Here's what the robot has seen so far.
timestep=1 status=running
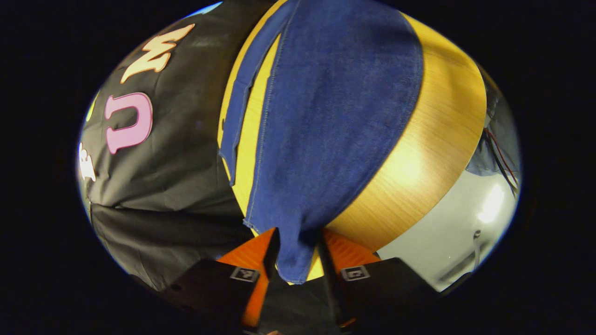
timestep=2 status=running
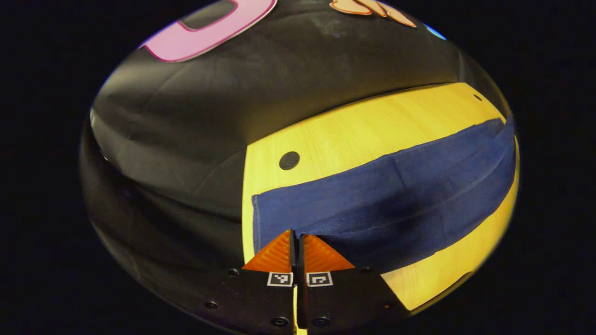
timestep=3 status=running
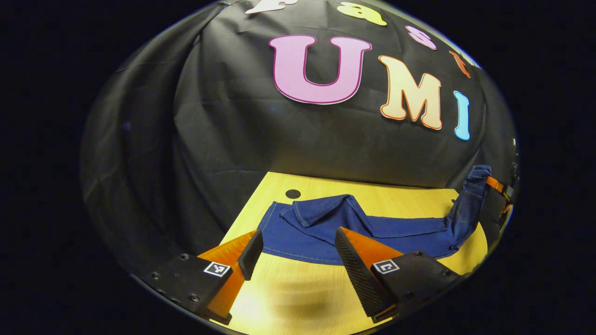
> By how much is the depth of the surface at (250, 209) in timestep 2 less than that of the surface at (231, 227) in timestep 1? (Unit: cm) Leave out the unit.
29.5
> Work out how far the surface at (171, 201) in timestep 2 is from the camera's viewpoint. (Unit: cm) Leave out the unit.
44.7
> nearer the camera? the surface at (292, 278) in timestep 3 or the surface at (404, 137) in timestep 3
surface at (292, 278) in timestep 3
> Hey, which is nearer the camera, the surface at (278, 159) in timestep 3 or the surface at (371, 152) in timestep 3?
surface at (371, 152) in timestep 3
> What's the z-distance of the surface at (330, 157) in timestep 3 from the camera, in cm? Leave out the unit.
52.7
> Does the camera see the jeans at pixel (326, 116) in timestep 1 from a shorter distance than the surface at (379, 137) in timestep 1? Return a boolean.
False
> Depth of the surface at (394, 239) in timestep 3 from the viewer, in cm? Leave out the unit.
30.6
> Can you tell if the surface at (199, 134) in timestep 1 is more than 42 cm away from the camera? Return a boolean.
True
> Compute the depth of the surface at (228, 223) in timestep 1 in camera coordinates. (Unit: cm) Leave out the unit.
66.5
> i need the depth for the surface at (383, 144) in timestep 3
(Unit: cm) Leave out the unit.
45.8
